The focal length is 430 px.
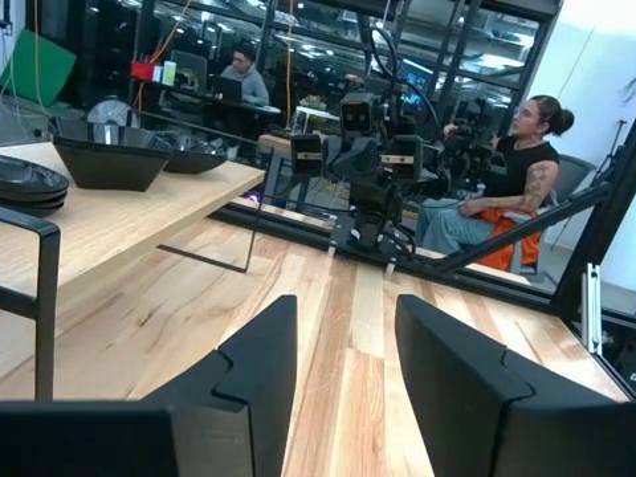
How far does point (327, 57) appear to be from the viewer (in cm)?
341.4

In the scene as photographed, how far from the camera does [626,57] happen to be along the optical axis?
3.34 metres

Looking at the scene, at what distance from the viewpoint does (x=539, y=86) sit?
138.41 inches

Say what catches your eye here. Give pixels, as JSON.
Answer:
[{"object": "seated person", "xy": [520, 174]}]

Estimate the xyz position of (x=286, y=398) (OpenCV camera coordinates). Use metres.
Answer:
(-0.006, 0.032, 0.087)

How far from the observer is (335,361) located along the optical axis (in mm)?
459

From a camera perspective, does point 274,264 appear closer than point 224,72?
Yes

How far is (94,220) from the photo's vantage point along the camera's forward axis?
280mm

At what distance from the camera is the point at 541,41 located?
3.35 meters

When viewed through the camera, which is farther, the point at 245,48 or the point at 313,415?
the point at 245,48

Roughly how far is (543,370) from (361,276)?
64.0 cm

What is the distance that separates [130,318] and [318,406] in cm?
21.2

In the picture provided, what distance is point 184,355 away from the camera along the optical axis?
40.4 cm

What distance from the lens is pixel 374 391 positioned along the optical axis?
0.43 meters

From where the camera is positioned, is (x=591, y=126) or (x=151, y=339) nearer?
(x=151, y=339)

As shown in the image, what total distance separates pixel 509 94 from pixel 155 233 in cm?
372.8

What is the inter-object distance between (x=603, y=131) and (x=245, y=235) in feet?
12.38

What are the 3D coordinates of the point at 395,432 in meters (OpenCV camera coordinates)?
(0.068, 0.172, 0.378)
